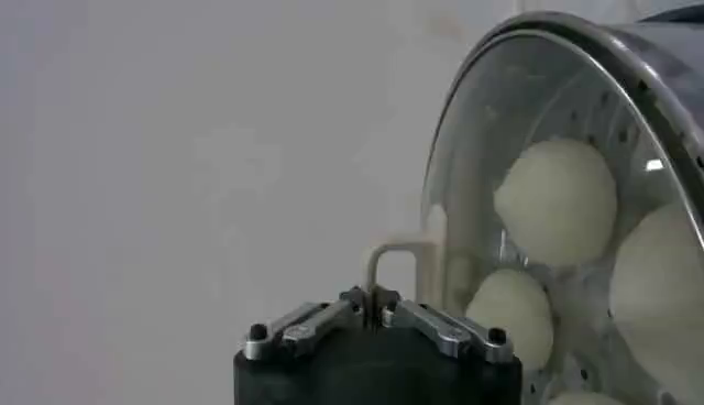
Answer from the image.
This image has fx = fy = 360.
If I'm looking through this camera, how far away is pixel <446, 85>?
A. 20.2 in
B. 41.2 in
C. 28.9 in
A. 20.2 in
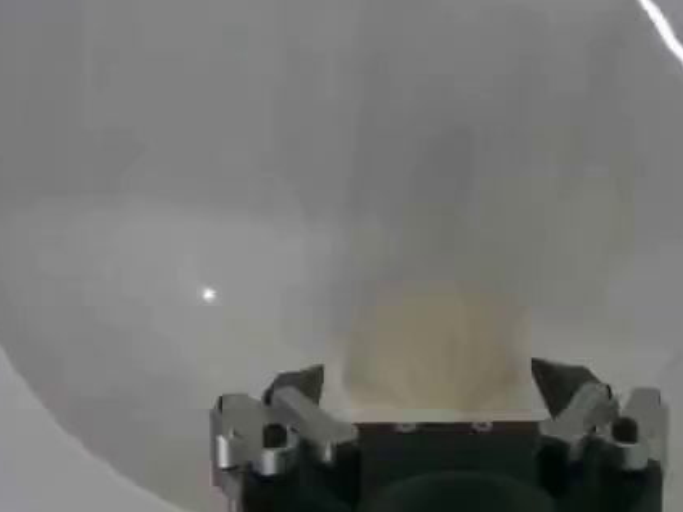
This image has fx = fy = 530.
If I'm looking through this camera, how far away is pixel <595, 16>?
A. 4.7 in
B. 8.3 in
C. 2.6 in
B. 8.3 in
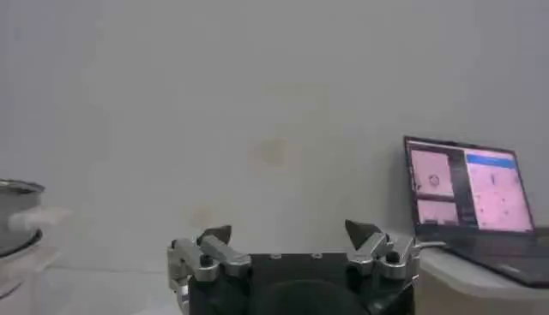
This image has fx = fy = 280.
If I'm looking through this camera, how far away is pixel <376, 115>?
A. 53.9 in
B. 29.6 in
B. 29.6 in
